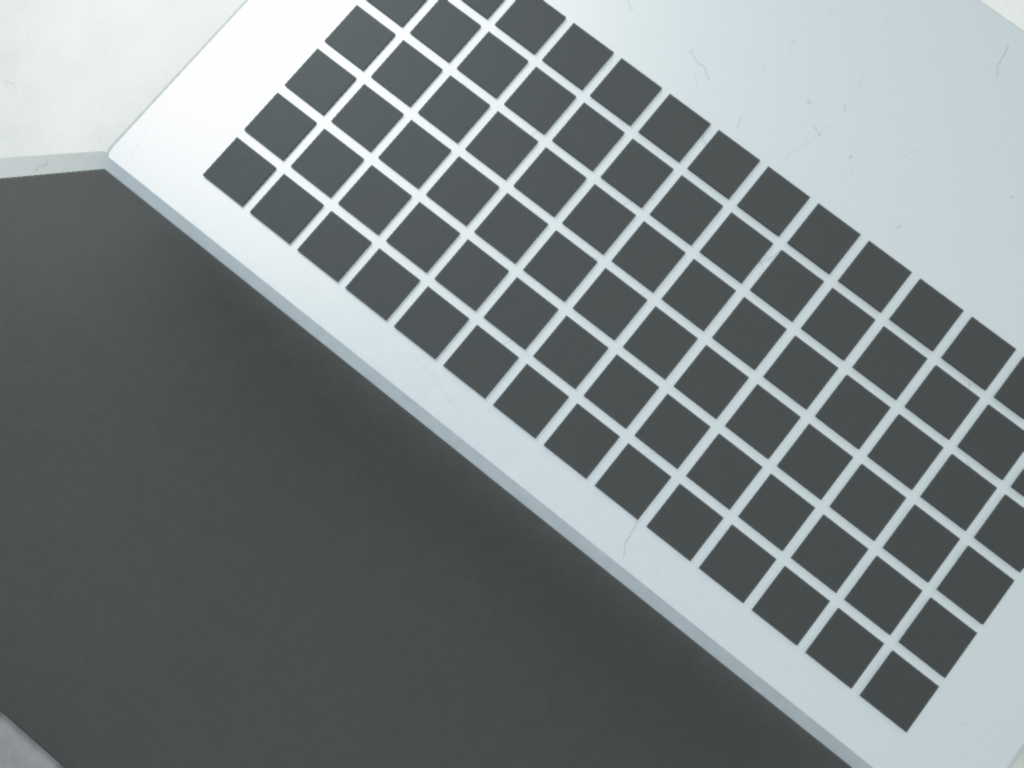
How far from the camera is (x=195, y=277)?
1.164 feet

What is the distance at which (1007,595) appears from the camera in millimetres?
363

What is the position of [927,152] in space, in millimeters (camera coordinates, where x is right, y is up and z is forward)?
(128, 71, 390)

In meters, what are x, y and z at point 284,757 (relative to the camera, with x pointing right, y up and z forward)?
(-0.040, -0.066, 0.224)

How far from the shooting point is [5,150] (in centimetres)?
40.1

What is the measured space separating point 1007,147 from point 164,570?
0.286 metres

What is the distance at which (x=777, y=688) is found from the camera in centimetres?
35.7

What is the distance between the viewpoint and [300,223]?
0.383 metres

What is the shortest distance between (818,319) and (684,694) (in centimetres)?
12.2

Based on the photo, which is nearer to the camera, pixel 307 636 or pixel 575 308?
pixel 307 636

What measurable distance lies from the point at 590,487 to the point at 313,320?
96mm

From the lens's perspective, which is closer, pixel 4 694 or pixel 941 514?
pixel 4 694

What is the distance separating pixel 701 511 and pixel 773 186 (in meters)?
0.103

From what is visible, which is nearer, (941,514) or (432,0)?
(941,514)

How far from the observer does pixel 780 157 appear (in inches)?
15.34

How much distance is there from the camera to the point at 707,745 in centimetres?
31.0

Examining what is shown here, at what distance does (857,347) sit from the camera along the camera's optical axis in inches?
14.87
